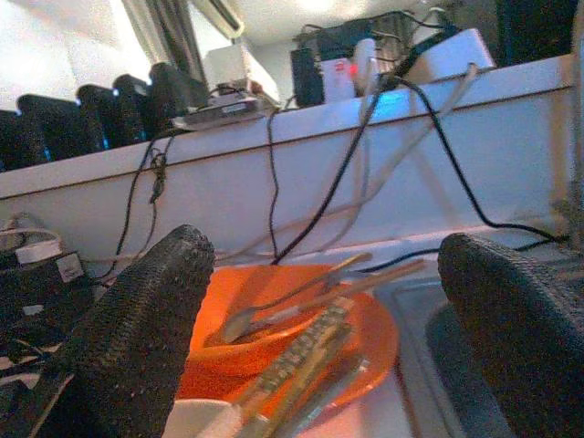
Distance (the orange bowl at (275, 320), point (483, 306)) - 0.27 meters
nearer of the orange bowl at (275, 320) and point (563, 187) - the orange bowl at (275, 320)
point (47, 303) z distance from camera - 0.48 meters
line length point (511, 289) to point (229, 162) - 0.46 meters
